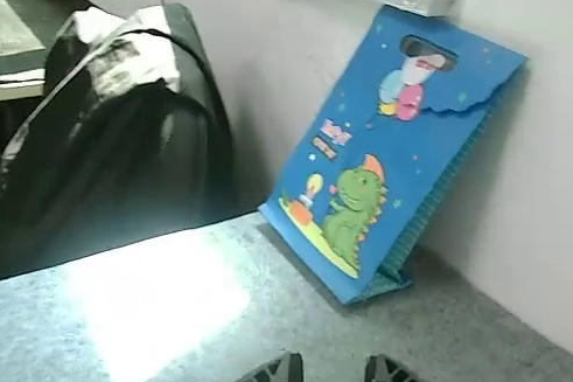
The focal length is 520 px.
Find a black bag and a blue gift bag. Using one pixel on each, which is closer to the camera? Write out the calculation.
Black bag: pixel (103, 126), depth ≈ 68.7 cm
Blue gift bag: pixel (393, 150), depth ≈ 50.2 cm
Depths: 50.2 < 68.7
Closer to the camera: blue gift bag
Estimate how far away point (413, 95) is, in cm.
49.5
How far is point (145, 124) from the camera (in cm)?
67.5
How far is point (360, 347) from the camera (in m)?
0.470
